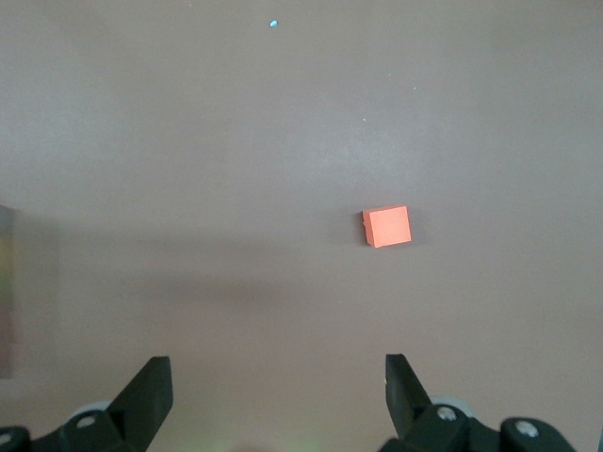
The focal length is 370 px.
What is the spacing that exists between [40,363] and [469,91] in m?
0.918

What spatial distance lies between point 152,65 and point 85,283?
0.403 metres

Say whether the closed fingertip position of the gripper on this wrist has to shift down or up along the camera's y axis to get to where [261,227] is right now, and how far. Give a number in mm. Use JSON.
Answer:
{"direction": "up", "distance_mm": 60}

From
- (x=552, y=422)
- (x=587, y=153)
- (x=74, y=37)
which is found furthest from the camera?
(x=552, y=422)

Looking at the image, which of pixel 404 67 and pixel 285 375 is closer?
pixel 404 67

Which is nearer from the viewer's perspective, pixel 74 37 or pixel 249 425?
pixel 74 37

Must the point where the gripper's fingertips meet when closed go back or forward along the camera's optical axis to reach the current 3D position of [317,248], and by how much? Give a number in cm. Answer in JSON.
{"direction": "forward", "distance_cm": 49.4}

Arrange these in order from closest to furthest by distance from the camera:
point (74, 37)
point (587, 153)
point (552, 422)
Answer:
point (74, 37), point (587, 153), point (552, 422)

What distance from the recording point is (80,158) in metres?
0.629

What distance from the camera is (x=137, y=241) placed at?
64.6cm

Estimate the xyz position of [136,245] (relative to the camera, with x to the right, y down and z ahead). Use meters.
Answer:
(-0.299, 0.032, 0.647)

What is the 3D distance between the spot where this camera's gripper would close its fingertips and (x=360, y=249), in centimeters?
50.9

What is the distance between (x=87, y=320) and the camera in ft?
2.167

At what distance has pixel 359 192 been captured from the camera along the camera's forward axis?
2.127ft

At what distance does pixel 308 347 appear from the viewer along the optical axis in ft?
2.225

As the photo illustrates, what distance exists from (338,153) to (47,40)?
525mm

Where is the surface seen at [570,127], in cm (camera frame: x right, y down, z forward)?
(47.5, -17.8, 64.3)

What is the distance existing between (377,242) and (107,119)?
19.85 inches

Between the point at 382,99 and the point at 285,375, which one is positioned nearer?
the point at 382,99

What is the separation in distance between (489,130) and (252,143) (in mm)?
420

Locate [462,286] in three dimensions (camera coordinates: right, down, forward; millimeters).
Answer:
(293, 110, 671)

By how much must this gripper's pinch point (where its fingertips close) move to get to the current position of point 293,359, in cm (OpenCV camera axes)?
(-0.8, 18.7, 51.6)

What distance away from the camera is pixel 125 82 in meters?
0.616

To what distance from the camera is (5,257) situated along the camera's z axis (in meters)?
0.644

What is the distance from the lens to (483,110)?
63.7 centimetres

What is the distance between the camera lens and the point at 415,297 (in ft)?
2.204

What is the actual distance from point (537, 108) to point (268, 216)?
51.2cm
